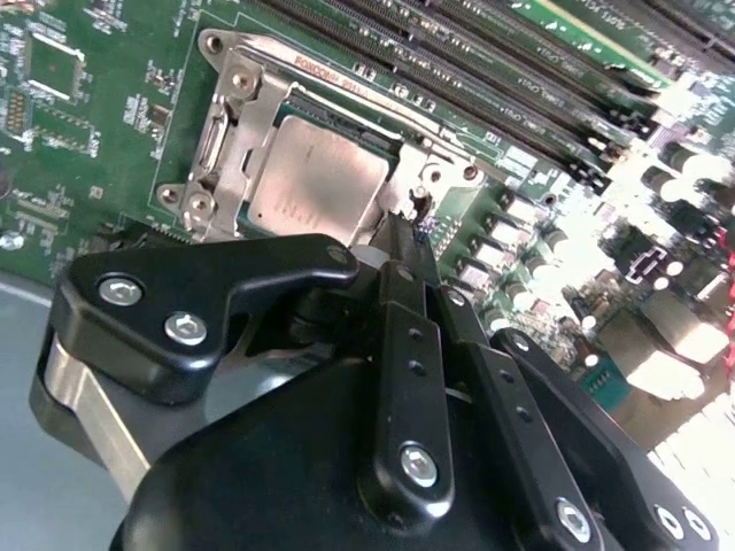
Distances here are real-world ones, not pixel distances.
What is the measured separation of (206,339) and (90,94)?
123 mm

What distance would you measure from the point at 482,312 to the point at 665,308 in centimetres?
7.1

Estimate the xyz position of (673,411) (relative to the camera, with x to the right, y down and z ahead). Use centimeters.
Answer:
(12.3, 5.6, 18.0)

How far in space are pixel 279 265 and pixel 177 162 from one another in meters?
0.087

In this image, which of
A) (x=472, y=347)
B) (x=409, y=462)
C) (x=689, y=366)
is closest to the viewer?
(x=409, y=462)

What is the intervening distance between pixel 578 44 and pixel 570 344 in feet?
0.407

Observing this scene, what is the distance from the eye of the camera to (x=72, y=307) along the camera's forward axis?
6.7 cm

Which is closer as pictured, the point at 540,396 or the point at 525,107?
the point at 540,396

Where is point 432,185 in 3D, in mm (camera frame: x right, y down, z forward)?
(23, -30, 157)

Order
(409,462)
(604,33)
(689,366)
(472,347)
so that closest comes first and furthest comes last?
(409,462)
(472,347)
(604,33)
(689,366)

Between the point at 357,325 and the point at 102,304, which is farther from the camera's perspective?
the point at 357,325

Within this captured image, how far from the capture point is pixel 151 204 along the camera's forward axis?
0.169m

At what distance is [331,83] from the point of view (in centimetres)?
14.5

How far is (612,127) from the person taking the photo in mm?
145

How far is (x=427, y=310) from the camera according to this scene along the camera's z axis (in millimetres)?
120

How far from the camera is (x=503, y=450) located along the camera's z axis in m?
0.076

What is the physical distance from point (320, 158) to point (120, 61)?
0.232 ft

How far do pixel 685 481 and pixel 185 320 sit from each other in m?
0.196

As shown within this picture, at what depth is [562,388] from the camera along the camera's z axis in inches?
4.11

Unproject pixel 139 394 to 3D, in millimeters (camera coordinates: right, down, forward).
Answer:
(-35, 19, 69)

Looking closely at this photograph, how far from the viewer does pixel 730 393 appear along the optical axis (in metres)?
0.164

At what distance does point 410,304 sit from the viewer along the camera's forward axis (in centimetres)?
10.6

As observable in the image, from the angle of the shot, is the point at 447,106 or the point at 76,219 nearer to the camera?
the point at 447,106
